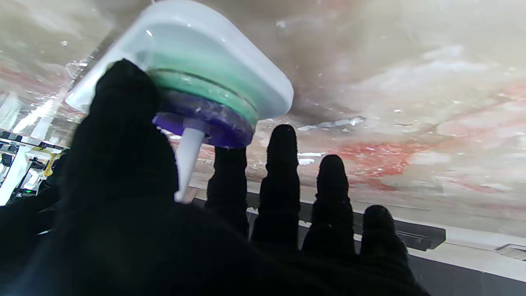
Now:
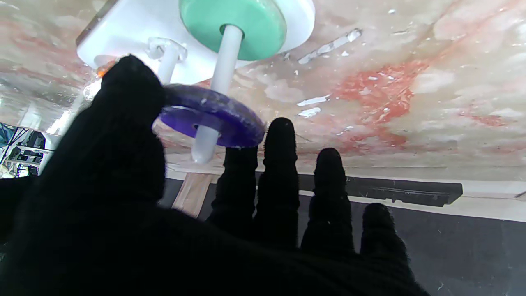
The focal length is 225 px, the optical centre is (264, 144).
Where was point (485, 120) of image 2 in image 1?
[474, 187]
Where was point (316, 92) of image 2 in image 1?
[312, 149]
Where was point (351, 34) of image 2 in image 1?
[354, 119]
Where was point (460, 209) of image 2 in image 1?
[442, 255]
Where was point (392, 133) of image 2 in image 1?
[382, 184]
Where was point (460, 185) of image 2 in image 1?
[444, 230]
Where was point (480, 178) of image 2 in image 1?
[463, 227]
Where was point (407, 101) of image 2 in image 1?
[402, 167]
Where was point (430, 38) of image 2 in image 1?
[432, 132]
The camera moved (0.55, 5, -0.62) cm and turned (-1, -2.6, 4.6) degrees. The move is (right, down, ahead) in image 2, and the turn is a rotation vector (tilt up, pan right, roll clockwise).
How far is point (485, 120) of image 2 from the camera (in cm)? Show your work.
Match in image 1: (474, 187)
Lens distortion: small
With the camera's turn undone = (474, 187) rotated by (1, 2.6, -4.6) degrees = (496, 167)
Shift in y = 167 − 120 = 47 px
Pixels from centre = 167 − 144 = 23 px
Depth = (focal length × move down − pixels from centre × move ahead) ÷ shift = (225 × 5 − 23 × (-0.62)) ÷ 47 = (1125 − (-14.26)) ÷ 47 = 1139.26 ÷ 47 = 24.2 cm
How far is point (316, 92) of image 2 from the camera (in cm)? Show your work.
Match in image 1: (312, 149)
Lens distortion: small
With the camera's turn undone = (312, 149) rotated by (1, 2.6, -4.6) degrees = (323, 141)
Shift in y = 141 − 92 = 49 px
Pixels from centre = 141 − 144 = -3 px
Depth = (focal length × move down − pixels from centre × move ahead) ÷ shift = (225 × 5 − (-3) × (-0.62)) ÷ 49 = (1125 − 1.86) ÷ 49 = 1123.14 ÷ 49 = 22.9 cm
